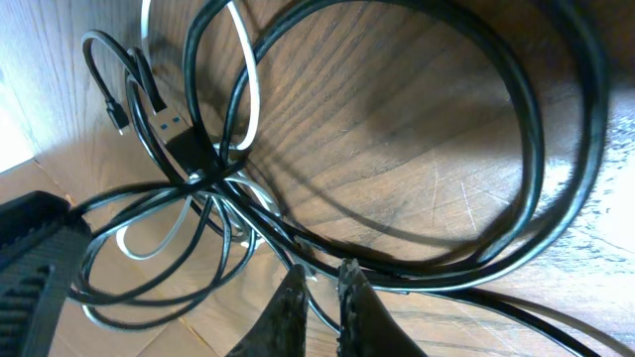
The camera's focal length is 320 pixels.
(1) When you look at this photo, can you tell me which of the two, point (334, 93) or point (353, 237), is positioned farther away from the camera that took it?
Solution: point (353, 237)
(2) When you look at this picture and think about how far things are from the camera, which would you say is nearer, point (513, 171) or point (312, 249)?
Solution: point (513, 171)
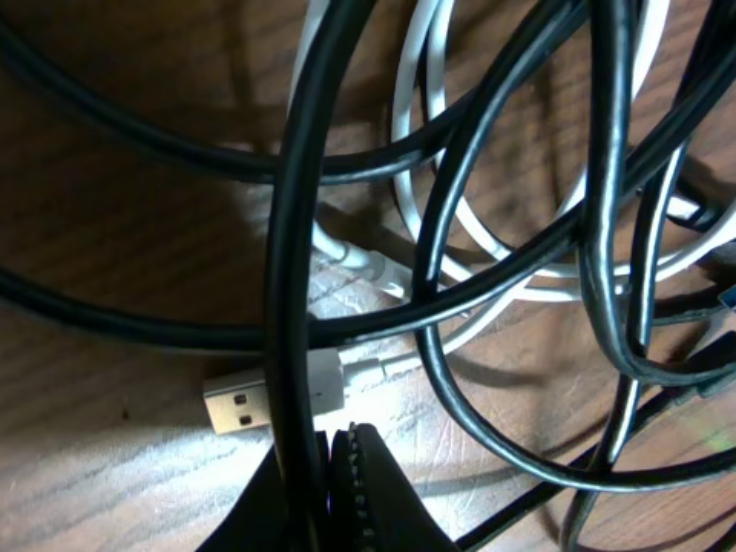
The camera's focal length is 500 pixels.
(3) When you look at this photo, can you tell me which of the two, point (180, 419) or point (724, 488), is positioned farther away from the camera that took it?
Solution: point (724, 488)
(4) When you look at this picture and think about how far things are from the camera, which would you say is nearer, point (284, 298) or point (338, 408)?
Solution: point (284, 298)
